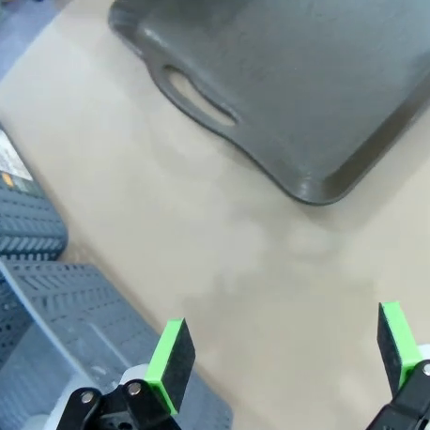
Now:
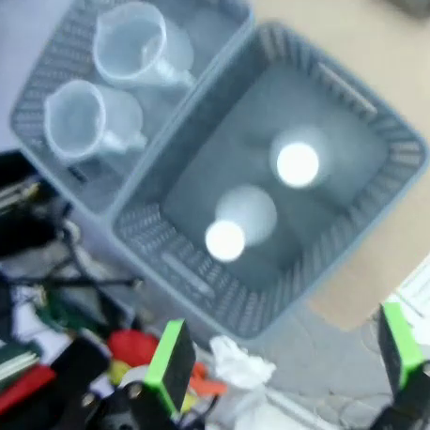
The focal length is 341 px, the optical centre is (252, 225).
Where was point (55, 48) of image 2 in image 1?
out of view
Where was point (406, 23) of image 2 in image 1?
[291, 216]
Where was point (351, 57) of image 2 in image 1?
[187, 276]
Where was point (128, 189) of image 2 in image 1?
out of view
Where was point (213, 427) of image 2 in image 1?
out of view
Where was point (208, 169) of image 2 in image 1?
[18, 383]
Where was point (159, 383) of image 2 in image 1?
on the gripper
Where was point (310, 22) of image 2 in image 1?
[136, 210]
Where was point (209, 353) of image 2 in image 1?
out of view
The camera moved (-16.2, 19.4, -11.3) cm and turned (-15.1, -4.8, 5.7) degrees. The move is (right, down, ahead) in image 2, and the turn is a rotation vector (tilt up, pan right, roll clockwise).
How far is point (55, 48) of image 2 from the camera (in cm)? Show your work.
Match in image 1: out of view, so can't triangulate
Depth ≈ 35.2 cm
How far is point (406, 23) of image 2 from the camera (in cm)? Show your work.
Match in image 1: (291, 216)
Lens distortion: too large to triangulate
Depth ≈ 37.7 cm
